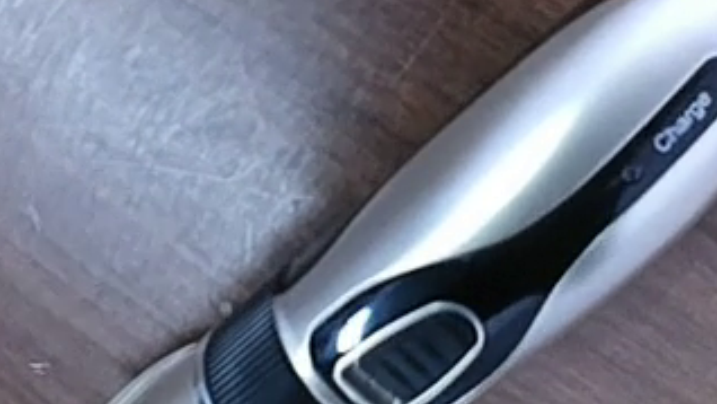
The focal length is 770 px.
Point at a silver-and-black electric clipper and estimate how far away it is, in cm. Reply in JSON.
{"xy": [596, 152], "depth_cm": 10.3}
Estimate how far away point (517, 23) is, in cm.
13.3
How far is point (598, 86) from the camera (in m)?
0.10
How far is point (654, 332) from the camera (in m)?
0.15
